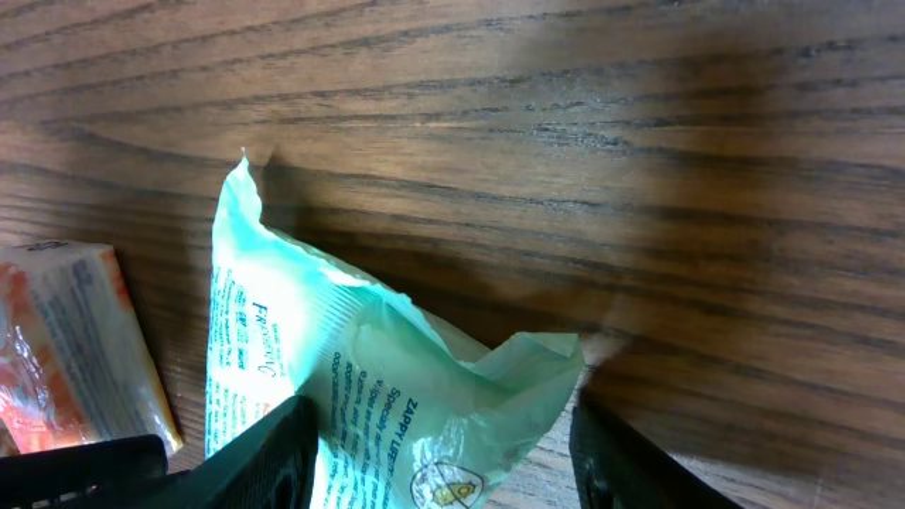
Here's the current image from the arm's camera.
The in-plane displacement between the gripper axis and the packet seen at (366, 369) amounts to 1.4 centimeters left and 2.0 centimeters up.
